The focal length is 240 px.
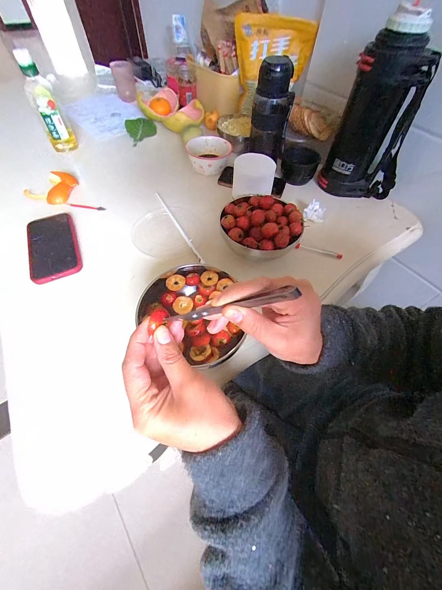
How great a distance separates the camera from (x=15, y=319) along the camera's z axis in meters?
0.39

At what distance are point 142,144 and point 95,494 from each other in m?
0.71

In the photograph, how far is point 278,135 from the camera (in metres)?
0.52

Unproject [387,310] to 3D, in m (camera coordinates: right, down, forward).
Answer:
(0.247, 0.019, 0.350)

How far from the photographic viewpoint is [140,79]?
0.83 metres

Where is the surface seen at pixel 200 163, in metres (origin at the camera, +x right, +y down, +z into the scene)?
(-0.049, -0.318, 0.544)

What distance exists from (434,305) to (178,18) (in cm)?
114.6

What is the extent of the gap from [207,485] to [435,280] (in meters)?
0.72

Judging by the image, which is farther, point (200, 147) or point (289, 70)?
point (200, 147)

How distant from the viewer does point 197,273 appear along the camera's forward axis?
366 mm

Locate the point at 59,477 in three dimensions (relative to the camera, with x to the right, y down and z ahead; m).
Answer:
(-0.185, 0.205, 0.307)

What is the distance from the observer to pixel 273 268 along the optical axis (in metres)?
0.45

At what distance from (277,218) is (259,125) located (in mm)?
260

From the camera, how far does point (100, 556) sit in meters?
0.85

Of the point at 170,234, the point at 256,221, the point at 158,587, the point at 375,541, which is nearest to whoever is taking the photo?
the point at 375,541

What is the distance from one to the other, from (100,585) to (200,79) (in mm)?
1519

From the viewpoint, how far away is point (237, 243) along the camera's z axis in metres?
0.39

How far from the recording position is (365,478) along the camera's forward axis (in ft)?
0.89

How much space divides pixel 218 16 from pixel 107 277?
2.234 ft

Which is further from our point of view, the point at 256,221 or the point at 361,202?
the point at 361,202

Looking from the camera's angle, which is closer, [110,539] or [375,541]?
[375,541]

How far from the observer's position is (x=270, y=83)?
43.2cm

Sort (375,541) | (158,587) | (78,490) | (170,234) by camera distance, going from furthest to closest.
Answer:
(158,587), (170,234), (78,490), (375,541)
